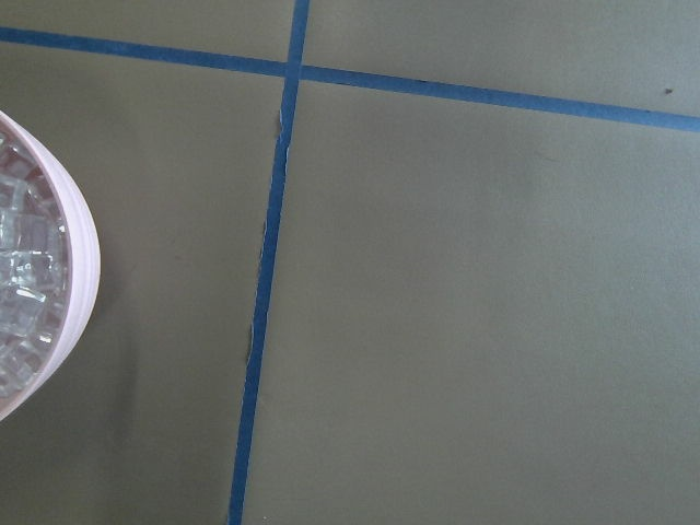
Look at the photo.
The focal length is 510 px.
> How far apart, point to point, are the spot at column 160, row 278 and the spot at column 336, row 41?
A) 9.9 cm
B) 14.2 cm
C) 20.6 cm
C)
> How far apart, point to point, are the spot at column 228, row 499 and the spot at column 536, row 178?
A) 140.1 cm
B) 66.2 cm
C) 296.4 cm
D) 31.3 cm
D)
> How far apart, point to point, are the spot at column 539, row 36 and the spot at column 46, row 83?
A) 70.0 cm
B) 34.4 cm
B)
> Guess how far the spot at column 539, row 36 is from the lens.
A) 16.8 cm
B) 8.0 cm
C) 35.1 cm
C)
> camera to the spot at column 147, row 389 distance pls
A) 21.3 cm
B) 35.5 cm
B)
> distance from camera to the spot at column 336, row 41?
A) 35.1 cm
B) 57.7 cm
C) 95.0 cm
A)
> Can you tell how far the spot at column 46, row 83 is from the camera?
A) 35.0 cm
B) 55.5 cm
A)
